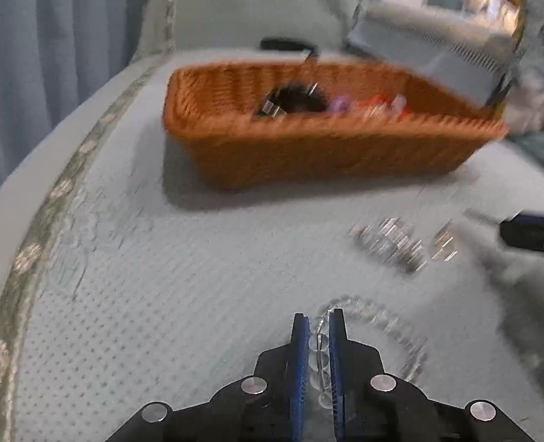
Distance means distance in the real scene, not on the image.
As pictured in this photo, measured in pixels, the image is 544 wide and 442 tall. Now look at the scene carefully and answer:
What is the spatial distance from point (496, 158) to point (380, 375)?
388 mm

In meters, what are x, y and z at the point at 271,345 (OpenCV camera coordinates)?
(-0.001, 0.056, 0.139)

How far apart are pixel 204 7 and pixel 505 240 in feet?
3.695

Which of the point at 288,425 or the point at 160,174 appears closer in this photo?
the point at 288,425

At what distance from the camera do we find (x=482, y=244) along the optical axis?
19.4 centimetres

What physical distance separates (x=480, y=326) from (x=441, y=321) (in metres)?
0.025

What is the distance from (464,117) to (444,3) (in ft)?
4.166

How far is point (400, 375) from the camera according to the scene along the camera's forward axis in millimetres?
124

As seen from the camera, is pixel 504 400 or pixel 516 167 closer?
pixel 504 400

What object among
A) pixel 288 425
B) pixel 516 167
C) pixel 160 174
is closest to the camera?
pixel 288 425

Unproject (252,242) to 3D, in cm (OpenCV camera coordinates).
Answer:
(-1.1, 1.3, 19.2)

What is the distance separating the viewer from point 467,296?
0.517 ft

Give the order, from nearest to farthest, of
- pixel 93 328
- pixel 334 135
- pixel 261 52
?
pixel 93 328 → pixel 334 135 → pixel 261 52

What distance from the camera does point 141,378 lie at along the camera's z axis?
0.403 feet

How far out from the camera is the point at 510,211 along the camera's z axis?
23.1cm

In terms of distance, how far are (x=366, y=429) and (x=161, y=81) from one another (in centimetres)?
61.7

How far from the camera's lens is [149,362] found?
0.129 m

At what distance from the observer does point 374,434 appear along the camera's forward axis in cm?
6.0

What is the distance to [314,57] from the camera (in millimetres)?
803

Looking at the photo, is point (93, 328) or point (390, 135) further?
point (390, 135)

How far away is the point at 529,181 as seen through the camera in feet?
0.989

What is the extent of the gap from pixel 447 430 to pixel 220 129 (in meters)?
0.172

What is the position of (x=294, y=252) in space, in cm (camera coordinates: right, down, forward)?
(1.3, 1.8, 18.6)
